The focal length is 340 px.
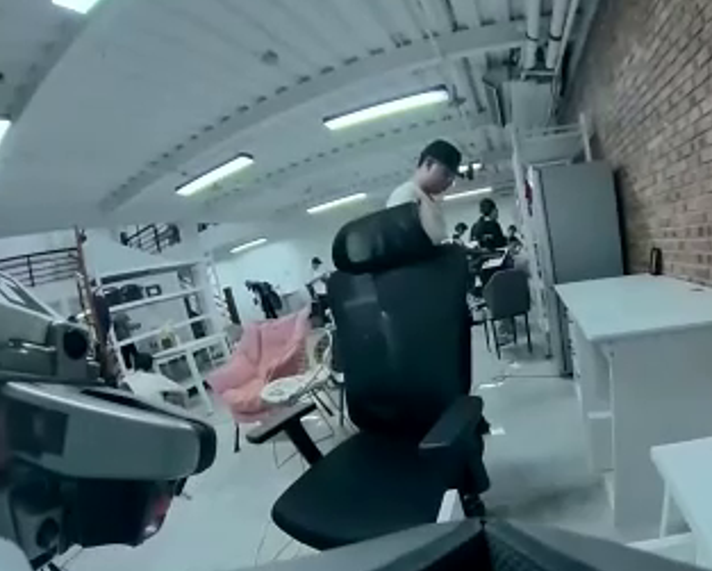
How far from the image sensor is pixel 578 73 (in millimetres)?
2374

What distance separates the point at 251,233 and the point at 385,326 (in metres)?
4.78

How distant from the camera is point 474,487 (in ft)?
2.40

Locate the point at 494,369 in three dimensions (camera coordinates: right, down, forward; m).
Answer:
(1.120, 0.690, 2.610)

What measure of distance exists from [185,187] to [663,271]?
15.623 feet

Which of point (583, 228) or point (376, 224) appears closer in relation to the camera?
point (376, 224)

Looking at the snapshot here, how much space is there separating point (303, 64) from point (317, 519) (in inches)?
132.32

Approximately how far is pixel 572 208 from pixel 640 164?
0.56 metres

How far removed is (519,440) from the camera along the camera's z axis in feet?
4.96

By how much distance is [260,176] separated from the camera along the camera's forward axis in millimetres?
5196

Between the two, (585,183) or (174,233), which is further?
(174,233)

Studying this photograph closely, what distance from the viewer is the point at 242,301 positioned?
18.614ft

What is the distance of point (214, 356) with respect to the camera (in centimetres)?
479.4

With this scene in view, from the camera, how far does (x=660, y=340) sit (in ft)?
2.11

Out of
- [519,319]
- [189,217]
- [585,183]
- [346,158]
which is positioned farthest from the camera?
[189,217]

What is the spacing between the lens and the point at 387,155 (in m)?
4.70

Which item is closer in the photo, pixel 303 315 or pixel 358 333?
pixel 358 333

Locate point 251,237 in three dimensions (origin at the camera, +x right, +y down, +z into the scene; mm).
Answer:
(-1582, -725, 5488)

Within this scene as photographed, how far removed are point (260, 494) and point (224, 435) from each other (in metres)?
1.20

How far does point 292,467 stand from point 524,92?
3.87 meters

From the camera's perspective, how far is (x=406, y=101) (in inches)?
125.65

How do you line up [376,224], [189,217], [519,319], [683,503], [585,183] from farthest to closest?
1. [189,217]
2. [519,319]
3. [585,183]
4. [376,224]
5. [683,503]

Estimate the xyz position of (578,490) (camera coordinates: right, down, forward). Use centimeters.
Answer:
(83.6, 81.4, 99.7)
